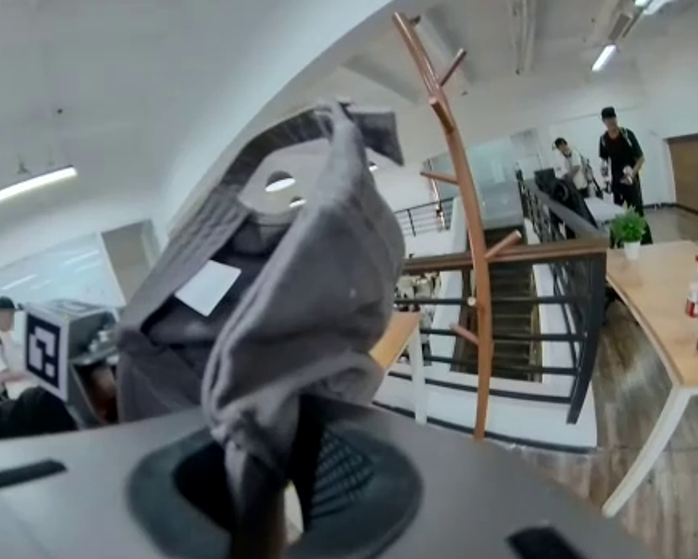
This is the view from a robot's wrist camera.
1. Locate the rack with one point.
(480, 346)
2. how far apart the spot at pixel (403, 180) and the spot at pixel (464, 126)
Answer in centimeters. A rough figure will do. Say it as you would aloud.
Two hundred sixteen centimetres
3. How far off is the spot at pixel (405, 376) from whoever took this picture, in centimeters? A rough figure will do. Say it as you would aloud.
One hundred fifty-six centimetres
